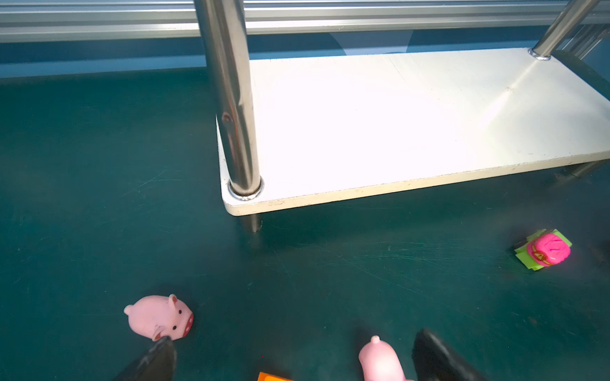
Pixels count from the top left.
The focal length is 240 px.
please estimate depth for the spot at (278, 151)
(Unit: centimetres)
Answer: 22.7
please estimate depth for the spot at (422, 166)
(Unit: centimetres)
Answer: 23.9
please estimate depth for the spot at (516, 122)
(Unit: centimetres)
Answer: 29.7
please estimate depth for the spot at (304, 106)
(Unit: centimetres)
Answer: 26.7
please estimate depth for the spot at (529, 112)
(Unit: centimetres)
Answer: 31.0
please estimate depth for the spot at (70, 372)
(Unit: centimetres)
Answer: 16.4
